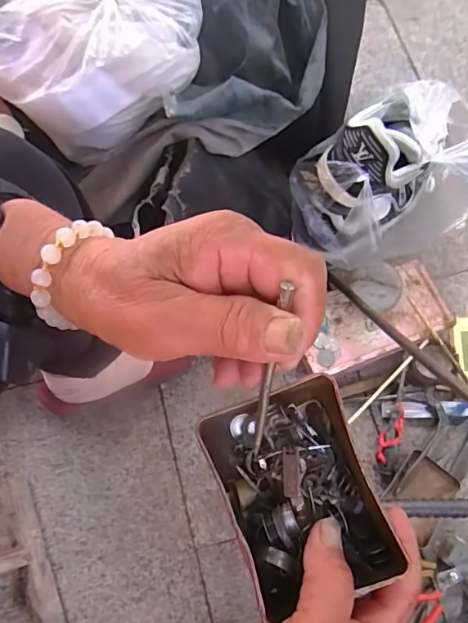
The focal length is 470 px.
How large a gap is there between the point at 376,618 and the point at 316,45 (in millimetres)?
616

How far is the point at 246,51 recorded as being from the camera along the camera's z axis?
0.567 m

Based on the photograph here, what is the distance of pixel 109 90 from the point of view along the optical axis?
0.534 metres

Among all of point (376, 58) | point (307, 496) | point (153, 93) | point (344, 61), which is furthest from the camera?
point (376, 58)

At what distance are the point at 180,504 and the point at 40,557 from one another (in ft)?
0.642

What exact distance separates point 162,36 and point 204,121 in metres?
0.091

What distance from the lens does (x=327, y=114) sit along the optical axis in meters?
0.831

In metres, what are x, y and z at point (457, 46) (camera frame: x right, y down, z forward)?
(0.424, -0.491, 0.936)

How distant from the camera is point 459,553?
577 mm

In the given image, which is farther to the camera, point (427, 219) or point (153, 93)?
point (427, 219)

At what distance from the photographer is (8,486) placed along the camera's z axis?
0.634 m

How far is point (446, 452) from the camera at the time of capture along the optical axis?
2.066 ft

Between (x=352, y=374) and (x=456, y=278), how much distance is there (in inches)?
9.31

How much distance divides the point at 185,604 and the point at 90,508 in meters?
0.186

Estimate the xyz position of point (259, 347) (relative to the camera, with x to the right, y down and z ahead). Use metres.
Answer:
(0.010, 0.015, 0.172)

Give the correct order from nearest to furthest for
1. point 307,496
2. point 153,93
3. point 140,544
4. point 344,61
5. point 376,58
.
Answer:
1. point 307,496
2. point 153,93
3. point 140,544
4. point 344,61
5. point 376,58

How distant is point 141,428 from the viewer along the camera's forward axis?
2.224 feet

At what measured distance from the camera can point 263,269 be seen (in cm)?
17.6

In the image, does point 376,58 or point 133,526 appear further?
point 376,58

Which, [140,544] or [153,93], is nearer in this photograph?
[153,93]

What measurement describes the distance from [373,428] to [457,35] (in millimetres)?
795

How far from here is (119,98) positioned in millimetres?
542

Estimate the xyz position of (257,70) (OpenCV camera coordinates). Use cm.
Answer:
(2.9, -27.5, 58.3)
